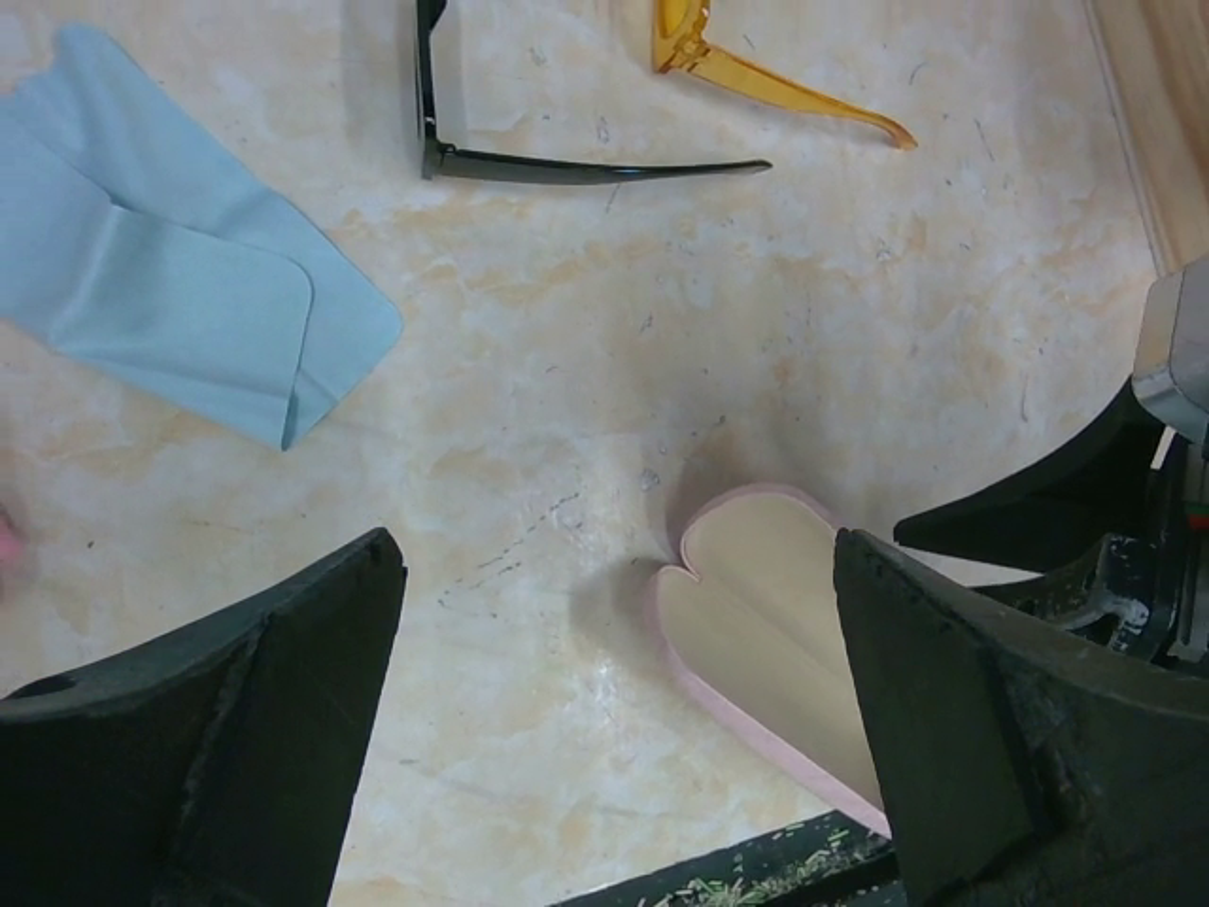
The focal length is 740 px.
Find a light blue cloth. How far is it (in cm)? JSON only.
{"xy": [174, 274], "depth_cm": 23.4}
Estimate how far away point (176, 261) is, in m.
0.23
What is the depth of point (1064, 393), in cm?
41.8
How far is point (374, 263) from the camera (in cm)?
26.7
